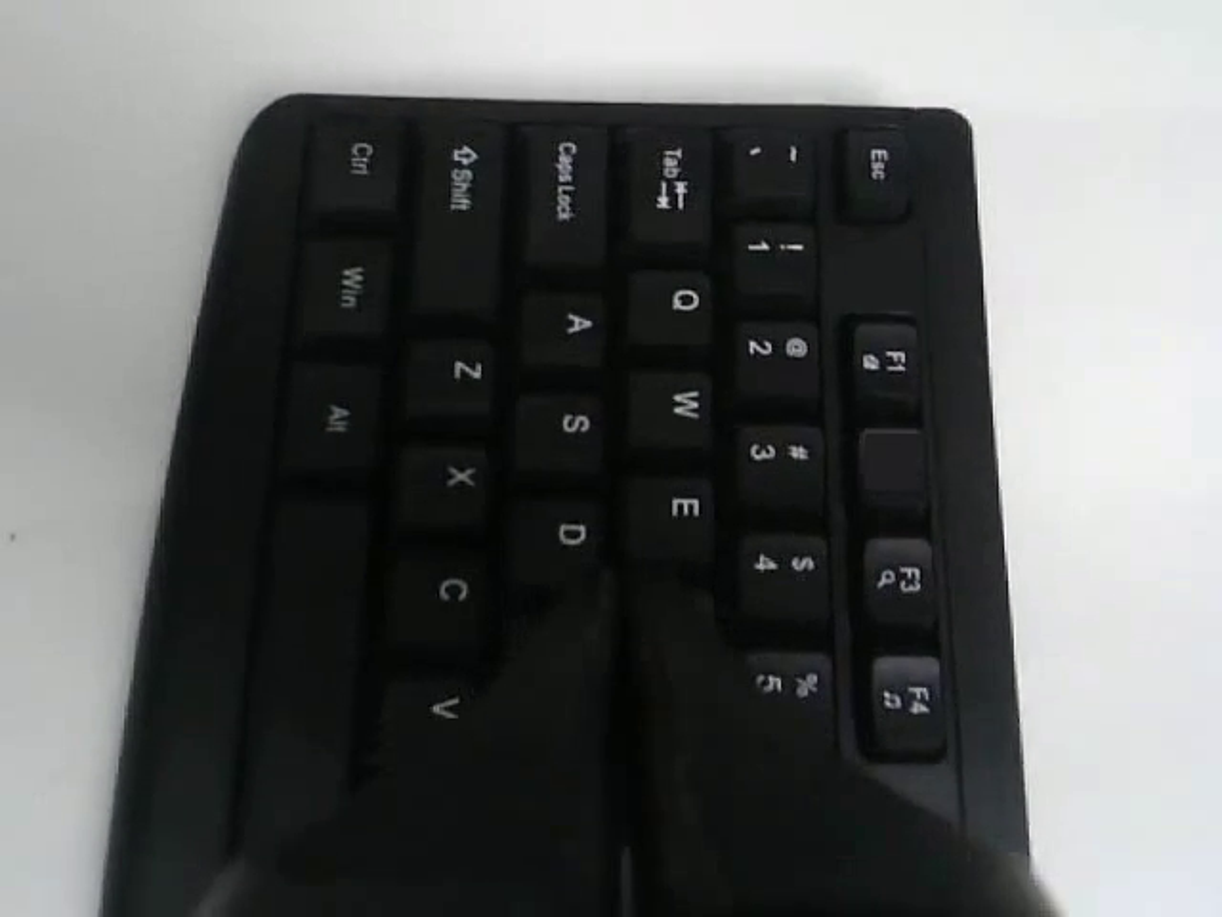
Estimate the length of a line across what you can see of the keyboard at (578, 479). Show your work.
Actual size ≈ 14.4 cm
Opposite edges: (163, 511), (993, 448)
Size in the image = √((993 - 163)² + (511 - 448)²) = 832 px
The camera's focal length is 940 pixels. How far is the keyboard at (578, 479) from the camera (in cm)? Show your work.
Depth = focal length · actual size / size in the image = 940 · 14.4 / 832 = 16.3 cm
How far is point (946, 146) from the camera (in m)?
0.180
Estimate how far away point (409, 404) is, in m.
0.162
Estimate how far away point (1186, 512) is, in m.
0.183
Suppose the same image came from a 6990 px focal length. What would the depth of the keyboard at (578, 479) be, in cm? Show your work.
Depth = focal length · actual size / size in the image = 6990 · 14.4 / 832 = 121.0 cm
